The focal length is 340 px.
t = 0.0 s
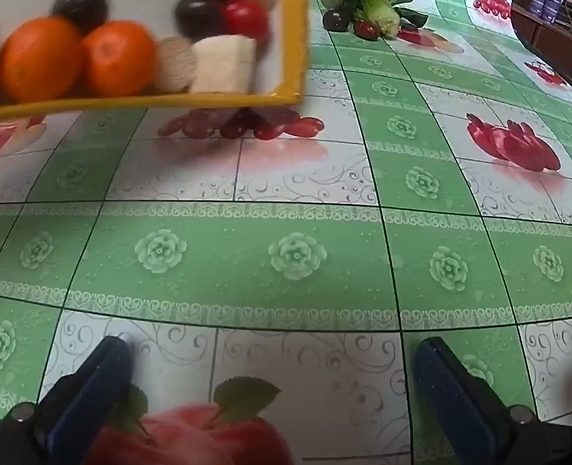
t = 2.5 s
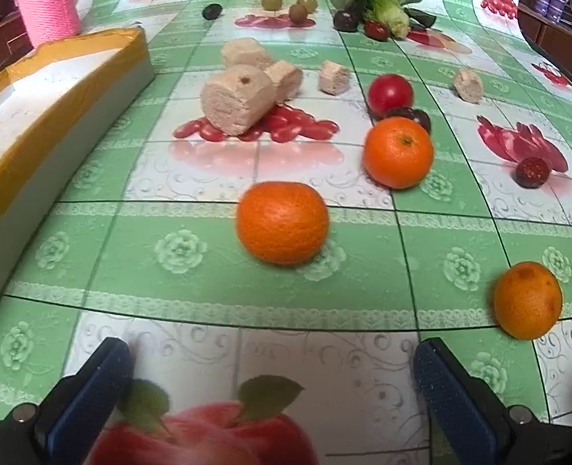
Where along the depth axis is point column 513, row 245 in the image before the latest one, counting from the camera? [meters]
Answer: 0.145 metres
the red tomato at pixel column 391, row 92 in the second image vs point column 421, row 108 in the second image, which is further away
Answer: point column 421, row 108 in the second image
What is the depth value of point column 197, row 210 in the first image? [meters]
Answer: 0.149 metres
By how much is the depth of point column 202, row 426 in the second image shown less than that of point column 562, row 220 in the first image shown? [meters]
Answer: 0.063 metres
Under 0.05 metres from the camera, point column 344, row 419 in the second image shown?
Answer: no
